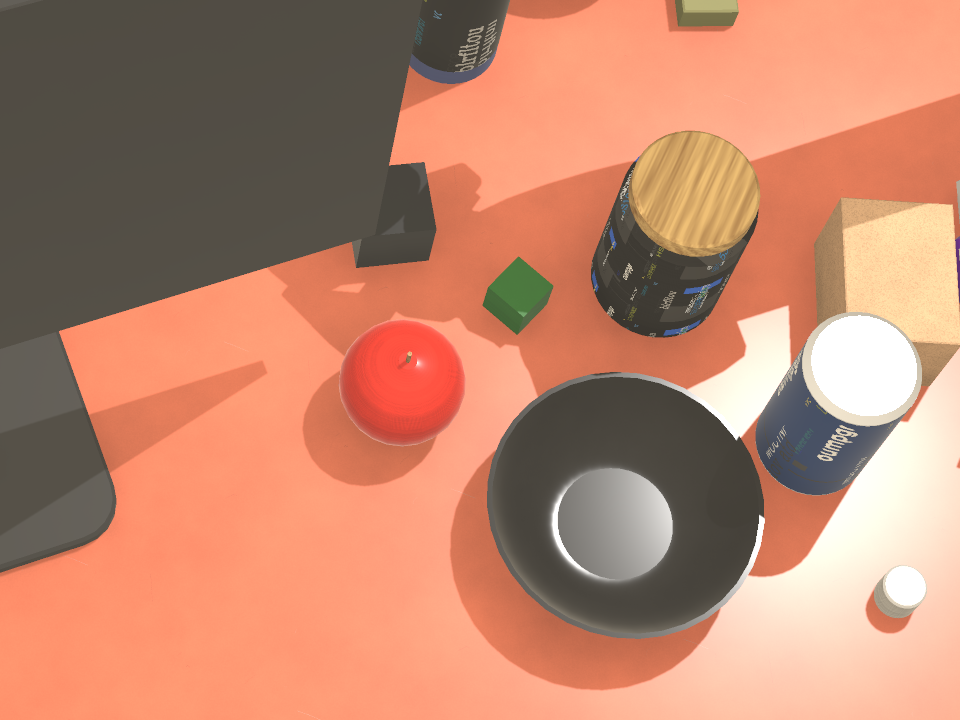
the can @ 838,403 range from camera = 4 ft.
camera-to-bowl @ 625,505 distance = 5 ft.
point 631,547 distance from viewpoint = 5 ft.
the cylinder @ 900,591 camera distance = 5 ft.
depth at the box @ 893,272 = 5 ft.
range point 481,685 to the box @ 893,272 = 1 ft.
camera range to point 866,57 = 5 ft.
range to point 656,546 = 5 ft.
